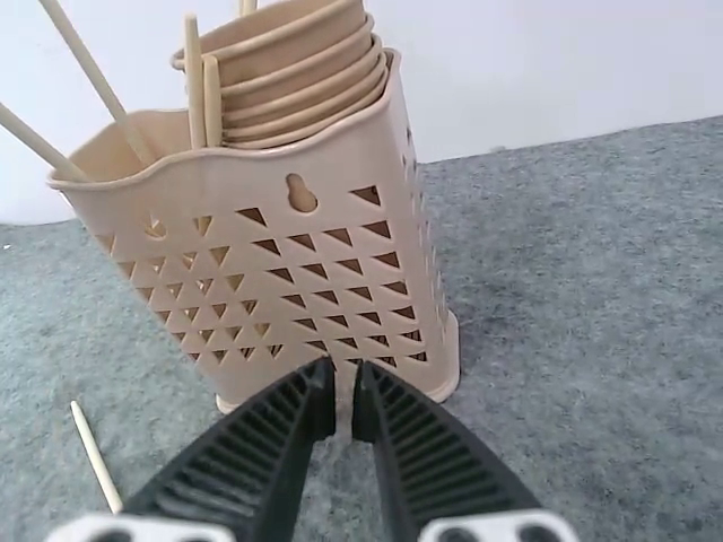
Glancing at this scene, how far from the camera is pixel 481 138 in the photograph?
1.549ft

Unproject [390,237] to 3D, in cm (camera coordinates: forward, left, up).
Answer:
(21.1, -0.8, 1.4)

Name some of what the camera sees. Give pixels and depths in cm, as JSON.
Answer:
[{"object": "single chopstick", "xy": [96, 463], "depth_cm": 28.3}, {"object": "paper cups", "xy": [295, 68], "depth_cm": 17.5}, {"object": "tabletop", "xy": [588, 340], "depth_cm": 26.4}, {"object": "perforated basket", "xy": [284, 260], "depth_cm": 22.4}, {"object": "upright chopsticks", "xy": [198, 79], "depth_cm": 17.7}]

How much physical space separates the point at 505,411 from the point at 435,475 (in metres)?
0.164

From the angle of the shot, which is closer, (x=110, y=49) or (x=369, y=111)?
(x=369, y=111)

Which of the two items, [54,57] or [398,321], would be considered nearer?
[398,321]

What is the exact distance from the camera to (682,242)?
0.303 meters

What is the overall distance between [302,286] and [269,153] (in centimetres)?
7.1

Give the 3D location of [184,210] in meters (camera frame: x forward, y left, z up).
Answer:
(0.210, 0.077, 0.025)

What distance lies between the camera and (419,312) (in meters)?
0.239

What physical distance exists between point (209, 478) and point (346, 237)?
0.139 meters

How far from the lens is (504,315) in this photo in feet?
0.966

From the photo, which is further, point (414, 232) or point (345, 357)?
point (345, 357)

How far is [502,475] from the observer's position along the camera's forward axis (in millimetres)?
89

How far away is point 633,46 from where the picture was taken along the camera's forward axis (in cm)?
39.5

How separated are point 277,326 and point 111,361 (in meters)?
0.162

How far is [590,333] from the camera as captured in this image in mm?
266

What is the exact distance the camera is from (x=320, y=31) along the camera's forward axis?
17.0cm
